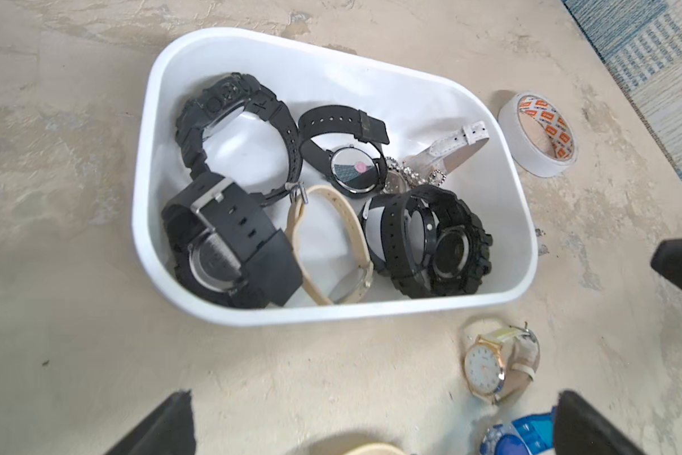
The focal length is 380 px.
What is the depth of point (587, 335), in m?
0.333
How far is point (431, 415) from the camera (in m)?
0.243
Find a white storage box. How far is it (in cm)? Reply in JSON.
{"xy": [422, 105], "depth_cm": 30.8}
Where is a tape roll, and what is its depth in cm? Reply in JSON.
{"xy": [542, 163], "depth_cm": 38.6}
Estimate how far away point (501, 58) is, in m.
0.470
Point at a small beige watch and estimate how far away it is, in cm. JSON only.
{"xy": [501, 361], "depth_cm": 24.8}
